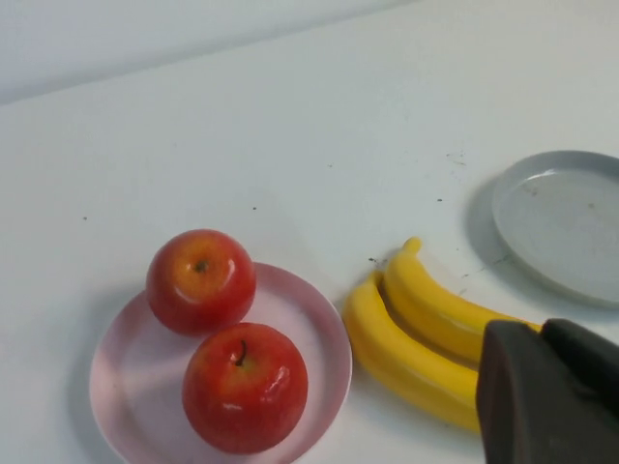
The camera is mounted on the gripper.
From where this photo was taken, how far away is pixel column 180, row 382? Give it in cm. 42.4
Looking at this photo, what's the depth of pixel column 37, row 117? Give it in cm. 62.8
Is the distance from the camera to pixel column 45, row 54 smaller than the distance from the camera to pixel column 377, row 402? no
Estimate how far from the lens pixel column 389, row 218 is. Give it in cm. 54.9
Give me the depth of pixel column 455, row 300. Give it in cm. 43.6
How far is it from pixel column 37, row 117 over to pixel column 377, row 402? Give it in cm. 46.7
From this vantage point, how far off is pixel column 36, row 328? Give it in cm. 45.6
